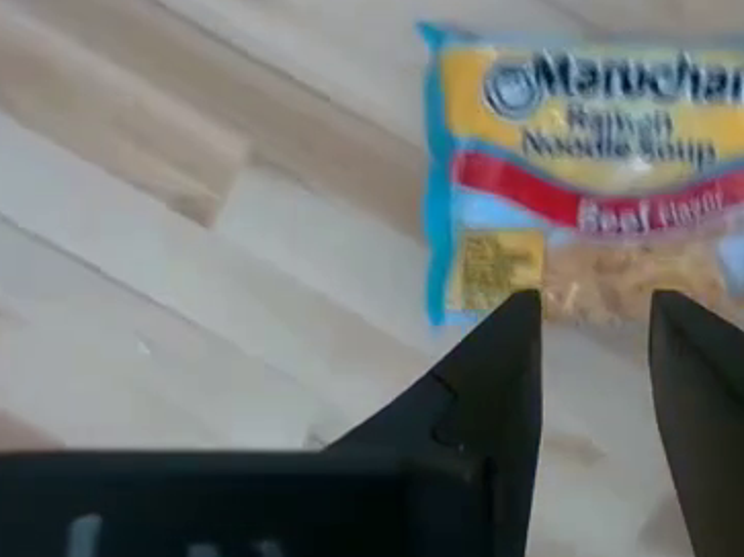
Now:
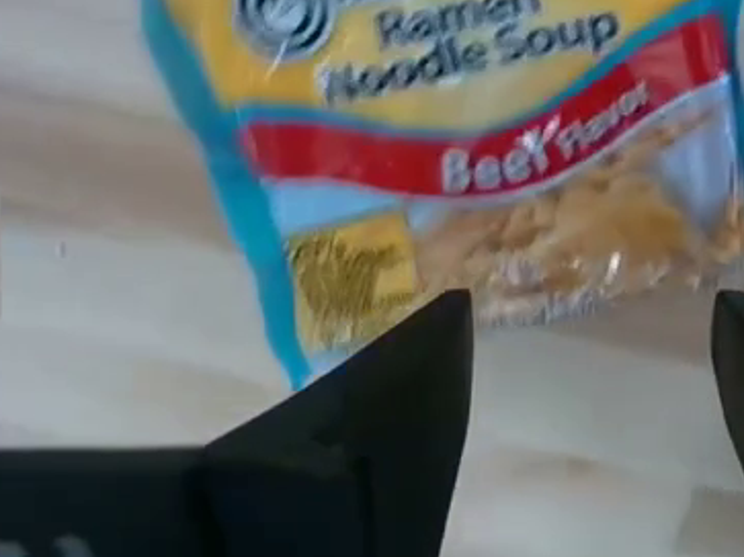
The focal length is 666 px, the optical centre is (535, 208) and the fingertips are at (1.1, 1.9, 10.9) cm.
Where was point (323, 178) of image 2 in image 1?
[503, 197]
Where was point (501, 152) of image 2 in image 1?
[619, 211]
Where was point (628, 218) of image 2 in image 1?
[688, 275]
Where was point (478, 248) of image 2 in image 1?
[587, 269]
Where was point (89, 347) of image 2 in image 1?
[268, 270]
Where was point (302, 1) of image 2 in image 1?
[528, 87]
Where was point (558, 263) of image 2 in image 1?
[636, 293]
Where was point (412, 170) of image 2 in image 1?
[560, 208]
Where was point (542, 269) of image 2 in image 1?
[625, 294]
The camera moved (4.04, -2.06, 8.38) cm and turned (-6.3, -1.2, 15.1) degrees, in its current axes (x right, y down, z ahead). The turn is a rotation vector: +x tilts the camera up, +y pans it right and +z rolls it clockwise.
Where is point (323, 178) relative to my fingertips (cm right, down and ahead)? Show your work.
In image 1: (503, 197)
Lens distortion: small
Without the rotation = (503, 197) rotated by (6.3, 1.2, -15.1) degrees = (505, 131)
Disparity in x = 505 - 323 = 182 px
Pixels from centre = 505 - 535 = -30 px
Depth = (focal length * move right - pixels from centre * move ahead) / disparity = (666 * 4.04 - (-30) * 8.38) / 182 = (2690.64 - (-251.4)) / 182 = 2942.04 / 182 = 16.2 cm
Right of the camera = (x - centre x) * depth / focal length = (323 - 535) * 16.2 / 666 = -5.2 cm
Down from the camera = (y - centre y) * depth / focal length = (178 - 208) * 16.2 / 666 = -0.7 cm
From the fingertips = (right, down, depth) - fingertips = (-5.2, -0.7, 16.2) - (1.1, 1.9, 10.9) = (-6.3, -2.6, 5.3) cm
Between the fingers? no
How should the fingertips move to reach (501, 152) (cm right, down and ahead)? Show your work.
In image 1: (619, 211)
Lens distortion: small
Without the rotation = (619, 211) rotated by (6.3, 1.2, -15.1) degrees = (622, 114)
Disparity in x = 622 - 501 = 121 px
Pixels from centre = 622 - 535 = 87 px
Depth = (focal length * move right - pixels from centre * move ahead) / disparity = (666 * 4.04 - 87 * 8.38) / 121 = (2690.64 - 729.06) / 121 = 1961.58 / 121 = 16.2 cm
Right of the camera = (x - centre x) * depth / focal length = (501 - 535) * 16.2 / 666 = -0.8 cm
Down from the camera = (y - centre y) * depth / focal length = (152 - 208) * 16.2 / 666 = -1.4 cm
From the fingertips = (right, down, depth) - fingertips = (-0.8, -1.4, 16.2) - (1.1, 1.9, 10.9) = (-1.9, -3.3, 5.3) cm
Between the fingers? no
